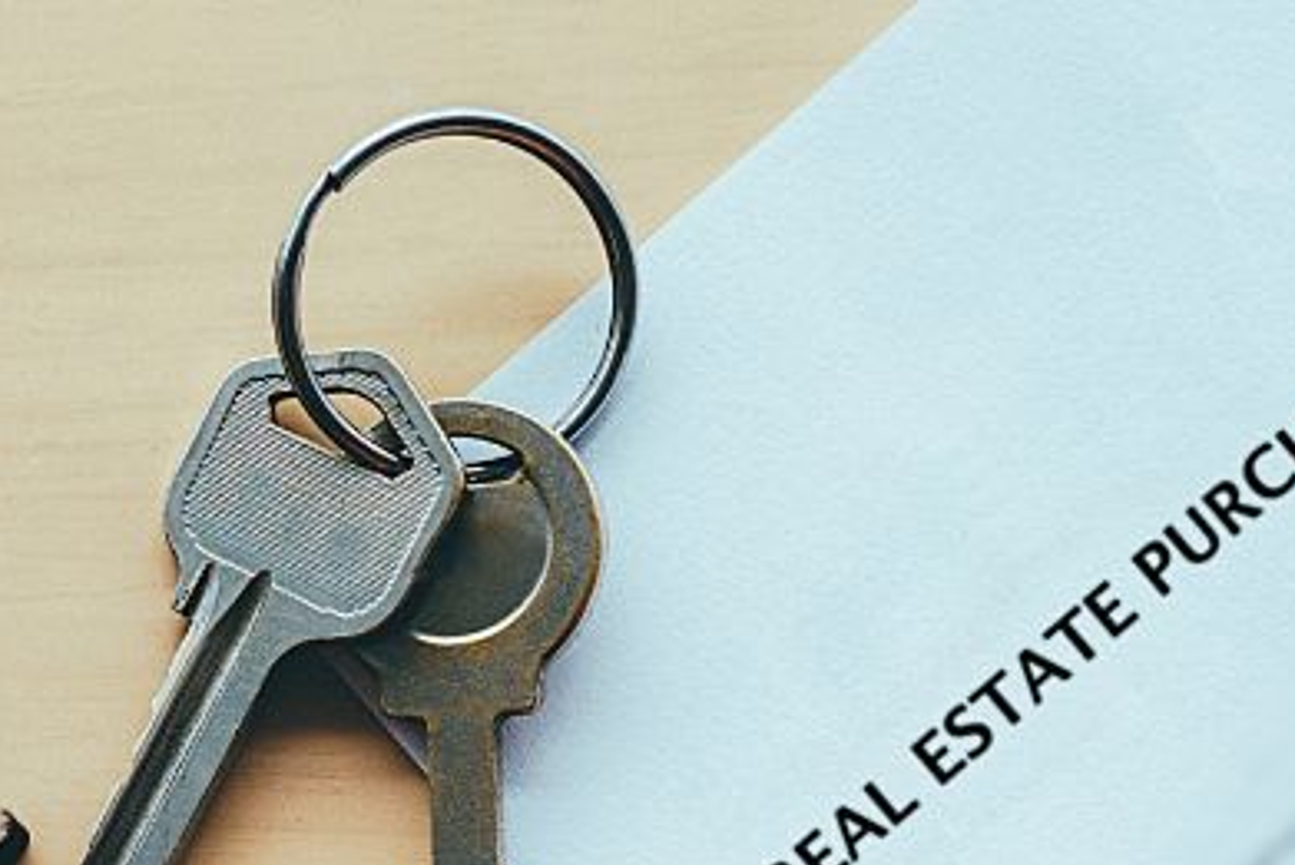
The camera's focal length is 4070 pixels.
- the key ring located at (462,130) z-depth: 34 cm
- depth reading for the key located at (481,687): 33 cm
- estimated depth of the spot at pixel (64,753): 34 cm
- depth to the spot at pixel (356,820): 34 cm
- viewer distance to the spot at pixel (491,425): 34 cm
